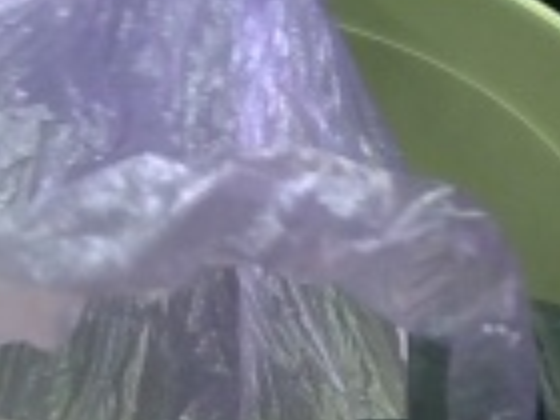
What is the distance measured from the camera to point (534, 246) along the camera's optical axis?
0.823 feet

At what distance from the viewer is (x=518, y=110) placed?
0.856 ft

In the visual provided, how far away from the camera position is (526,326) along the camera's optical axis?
92 mm

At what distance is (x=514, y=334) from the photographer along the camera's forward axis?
0.090m

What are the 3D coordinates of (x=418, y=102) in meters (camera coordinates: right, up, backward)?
(0.046, 0.035, -0.287)

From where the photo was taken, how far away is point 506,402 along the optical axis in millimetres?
80

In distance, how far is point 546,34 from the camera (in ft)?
0.819

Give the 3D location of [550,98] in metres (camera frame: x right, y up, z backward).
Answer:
(0.079, 0.033, -0.250)

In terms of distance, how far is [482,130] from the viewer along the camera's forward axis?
0.272 metres

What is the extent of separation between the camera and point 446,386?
8.3 cm

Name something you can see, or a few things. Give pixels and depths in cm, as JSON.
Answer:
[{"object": "basin", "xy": [538, 106], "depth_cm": 25.4}]
